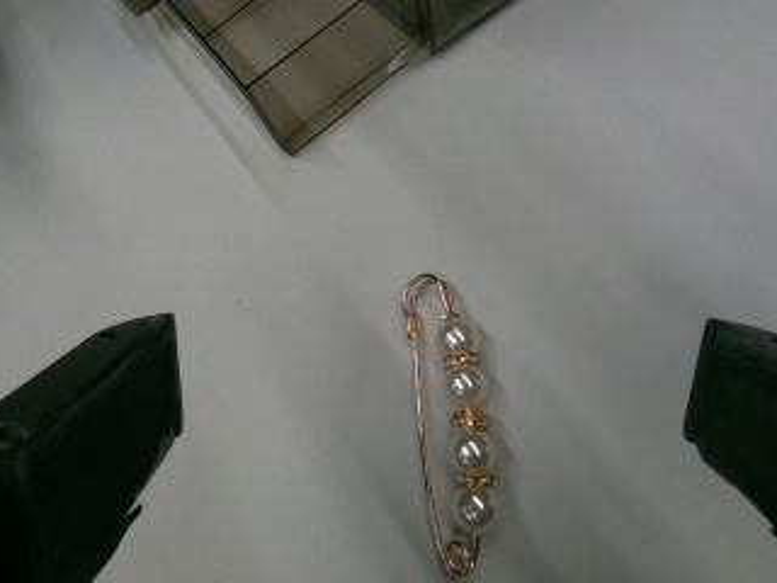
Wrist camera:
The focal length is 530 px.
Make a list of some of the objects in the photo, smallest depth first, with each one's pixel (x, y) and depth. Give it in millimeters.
pearl safety pin brooch: [474, 453]; 126 mm
transparent grey plastic box: [299, 64]; 199 mm

